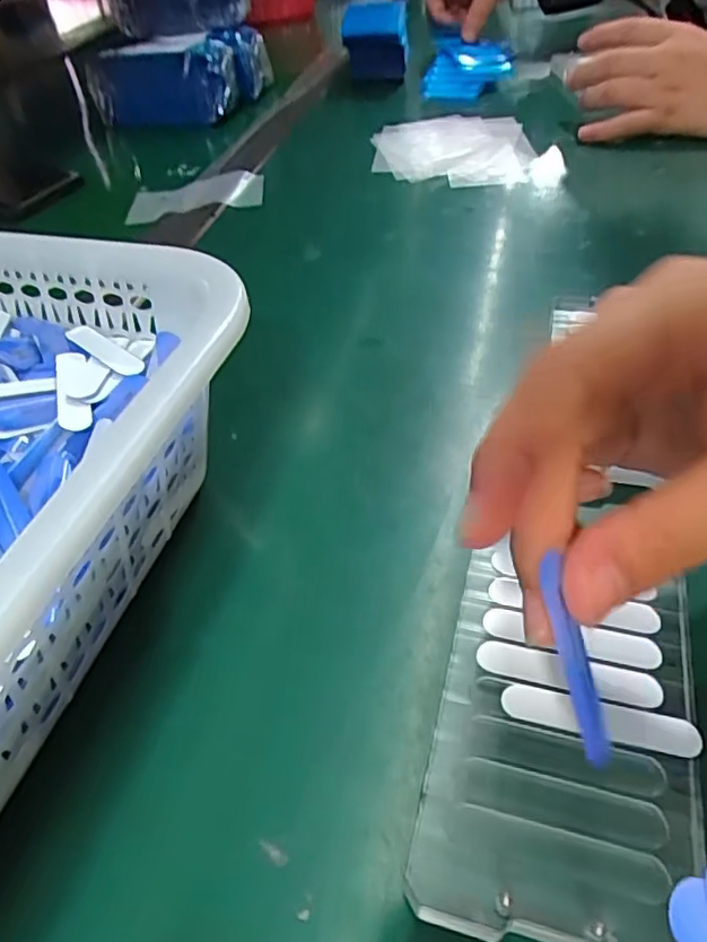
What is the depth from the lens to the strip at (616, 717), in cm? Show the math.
Opposite edges: (501, 699), (703, 744)
Actual size parallel to the image plane ≈ 5.7 cm
Apparent size = √((703 - 501)² + (744 - 699)²) = 207 px
Focal length ≈ 640 px
Distance = focal length · actual size / apparent size = 640 · 5.7 / 207 = 17.6 cm
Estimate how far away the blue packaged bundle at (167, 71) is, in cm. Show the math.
Opposite edges: (89, 93), (272, 66)
Actual size parallel to the image plane ≈ 18.5 cm
Apparent size = √((272 - 89)² + (93 - 66)²) = 185 px
Distance = focal length · actual size / apparent size = 640 · 18.5 / 185 = 64.0 cm
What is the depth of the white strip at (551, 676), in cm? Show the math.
Opposite edges: (476, 655), (663, 695)
Actual size parallel to the image plane ≈ 5.5 cm
Apparent size = √((663 - 476)² + (695 - 655)²) = 191 px
Distance = focal length · actual size / apparent size = 640 · 5.5 / 191 = 18.4 cm
